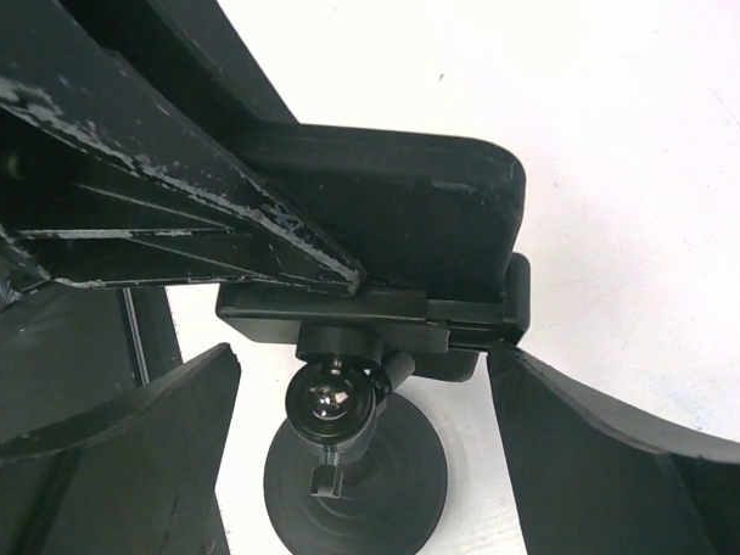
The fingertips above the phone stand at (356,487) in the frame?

Yes.

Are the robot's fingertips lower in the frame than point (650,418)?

No.

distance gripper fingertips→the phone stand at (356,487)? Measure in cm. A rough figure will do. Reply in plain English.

Straight-line range from the fingertips to the phone stand at (356,487): 17 cm.

